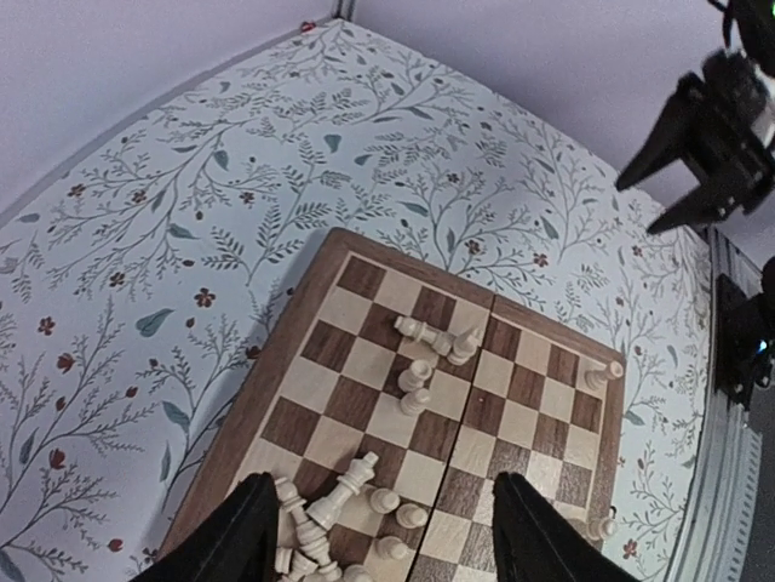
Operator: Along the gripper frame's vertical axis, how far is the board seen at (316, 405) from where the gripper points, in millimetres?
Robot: 93 millimetres down
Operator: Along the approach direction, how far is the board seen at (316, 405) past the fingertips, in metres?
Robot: 0.136 metres
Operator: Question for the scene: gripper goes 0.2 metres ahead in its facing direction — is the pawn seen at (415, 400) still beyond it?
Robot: No
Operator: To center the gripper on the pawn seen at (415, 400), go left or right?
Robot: Right
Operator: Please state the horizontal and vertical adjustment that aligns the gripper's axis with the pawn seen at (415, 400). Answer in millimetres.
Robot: 19 millimetres to the right / 83 millimetres down
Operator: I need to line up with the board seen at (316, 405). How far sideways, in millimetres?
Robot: 44 millimetres to the left
